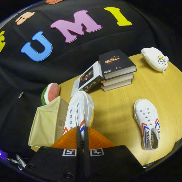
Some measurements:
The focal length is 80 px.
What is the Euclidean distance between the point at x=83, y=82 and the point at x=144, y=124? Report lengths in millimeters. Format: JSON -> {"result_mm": 401}
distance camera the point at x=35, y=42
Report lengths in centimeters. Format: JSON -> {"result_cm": 52.7}
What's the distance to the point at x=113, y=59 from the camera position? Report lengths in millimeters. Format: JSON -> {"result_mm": 449}
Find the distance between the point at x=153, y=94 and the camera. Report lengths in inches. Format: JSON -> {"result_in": 12.0}
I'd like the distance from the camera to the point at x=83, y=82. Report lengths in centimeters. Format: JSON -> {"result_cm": 49.2}
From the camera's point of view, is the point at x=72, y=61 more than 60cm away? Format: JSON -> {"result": true}
